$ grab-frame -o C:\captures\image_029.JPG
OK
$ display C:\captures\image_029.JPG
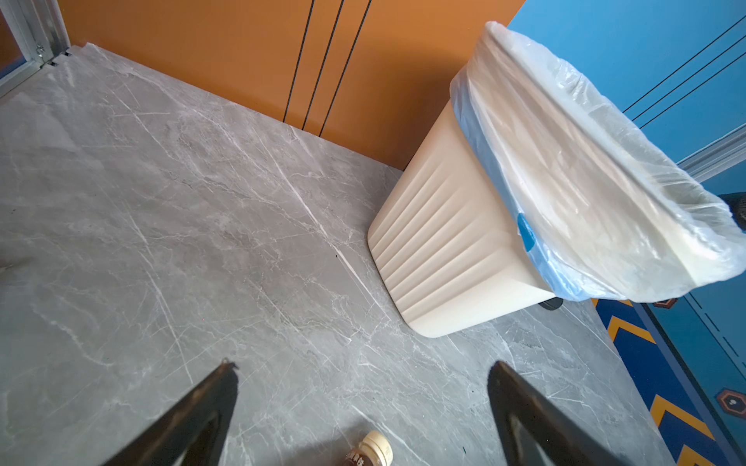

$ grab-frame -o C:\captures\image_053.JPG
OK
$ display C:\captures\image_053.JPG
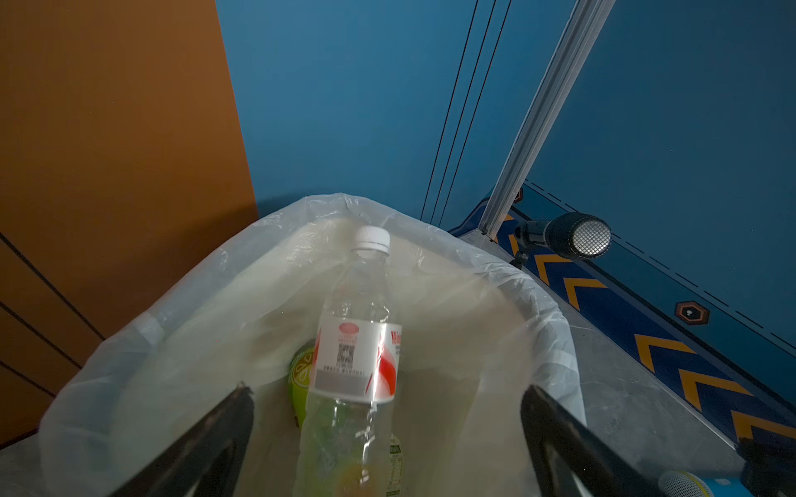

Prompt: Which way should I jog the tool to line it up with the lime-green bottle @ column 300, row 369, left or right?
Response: Left, I think.

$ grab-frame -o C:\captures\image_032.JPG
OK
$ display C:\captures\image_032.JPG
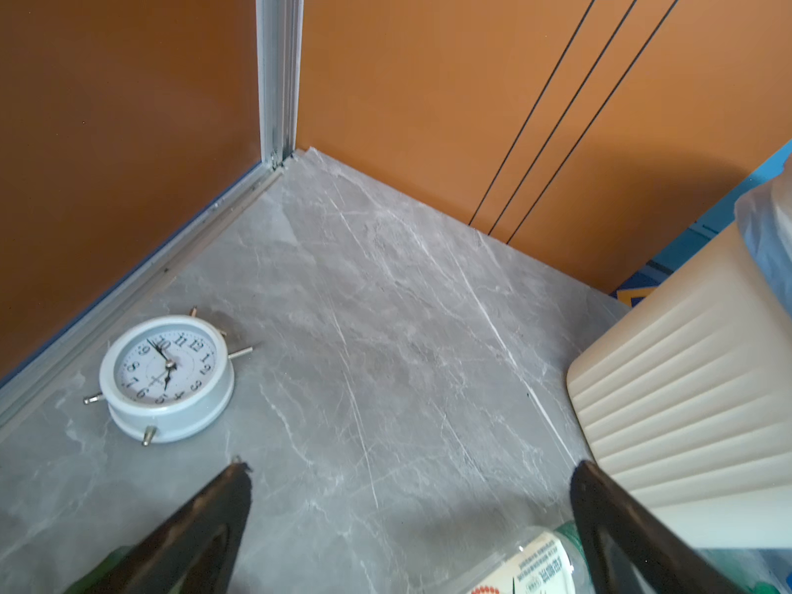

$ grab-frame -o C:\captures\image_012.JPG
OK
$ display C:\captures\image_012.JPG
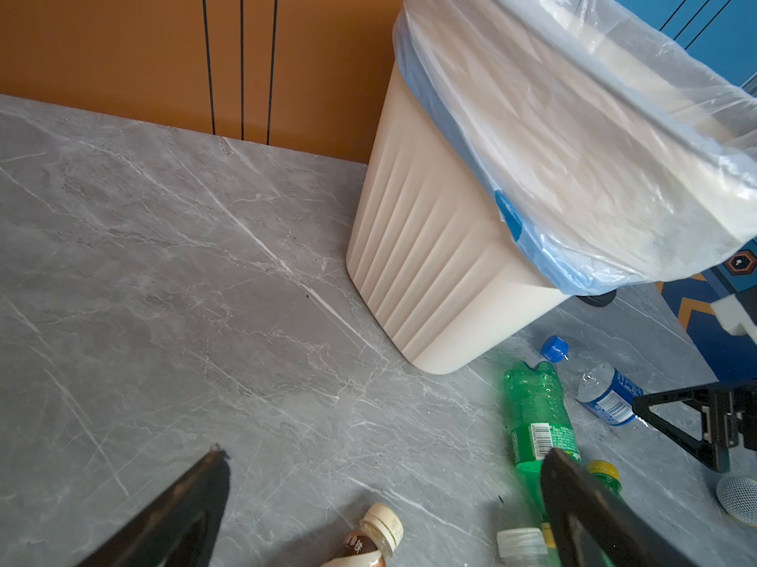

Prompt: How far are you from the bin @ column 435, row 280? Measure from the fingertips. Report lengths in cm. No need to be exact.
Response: About 19 cm straight-line.

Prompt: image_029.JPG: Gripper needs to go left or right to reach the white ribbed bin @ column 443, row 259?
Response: Should be right.

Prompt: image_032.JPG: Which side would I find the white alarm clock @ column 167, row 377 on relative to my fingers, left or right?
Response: Pretty sure it's left.

